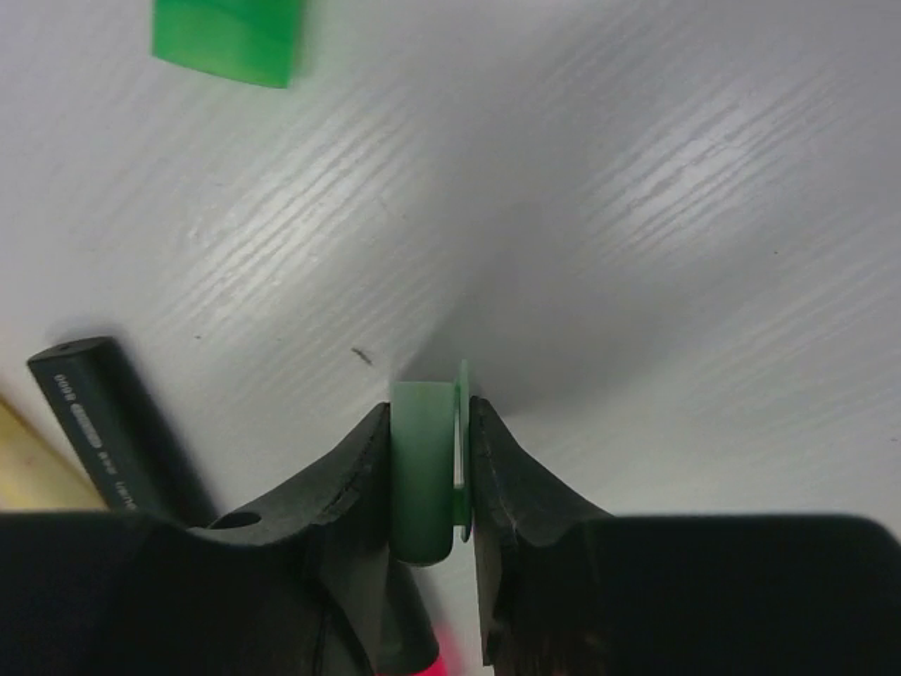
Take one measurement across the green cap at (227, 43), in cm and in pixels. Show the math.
Physical size: about 2.7 cm
Endpoints: (152, 43), (293, 43)
Size in pixels = 293 - 152 = 141 px
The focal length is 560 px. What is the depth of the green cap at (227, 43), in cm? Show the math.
Distance = focal length * physical size / size in pixels = 560 * 2.7 / 141 = 10.7 cm
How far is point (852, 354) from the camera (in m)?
0.135
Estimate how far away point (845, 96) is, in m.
0.109
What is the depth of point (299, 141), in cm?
12.3
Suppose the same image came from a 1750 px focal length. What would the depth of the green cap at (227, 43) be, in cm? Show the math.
Distance = focal length * physical size / size in pixels = 1750 * 2.7 / 141 = 33.5 cm
